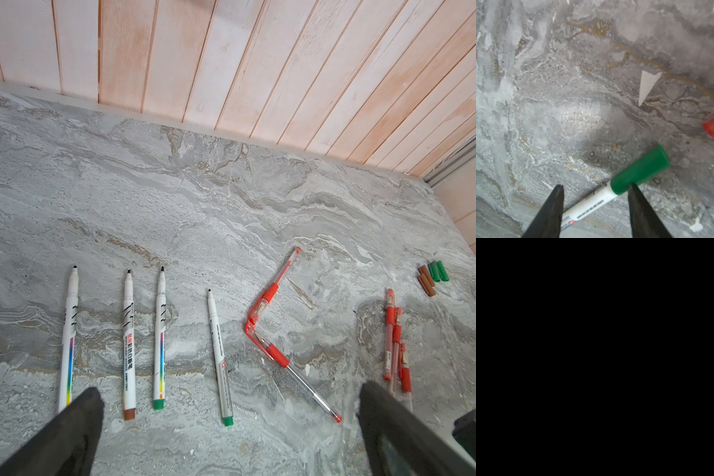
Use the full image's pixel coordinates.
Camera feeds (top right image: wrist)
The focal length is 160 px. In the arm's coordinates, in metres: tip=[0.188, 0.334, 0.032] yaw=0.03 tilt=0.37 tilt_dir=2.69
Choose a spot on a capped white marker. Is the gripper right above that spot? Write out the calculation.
Capped white marker: pixel (593, 202)
Spot straight below the gripper: (602, 171)
Gap right in the picture ≈ -0.005 m
Gap up in the picture ≈ -0.023 m
Picture right, in the arm's axes = (cos(yaw), sin(yaw)) = (cos(0.03), sin(0.03)) = (1.000, 0.030)
Picture up, in the arm's axes = (-sin(yaw), cos(yaw)) = (-0.030, 1.000)
Move = gap right × picture right + gap up × picture up = -0.005 × (1.000, 0.030) + (-0.023) × (-0.030, 1.000) = (-0.004, -0.023) m
Goal = tip + move = (0.188, 0.334) + (-0.004, -0.023) = (0.184, 0.311) m
Length of the move = √((-0.004)² + (-0.023)²) = 0.023 m
Lined up (within 0.02 m)? 0.023 ≥ 0.02, so no
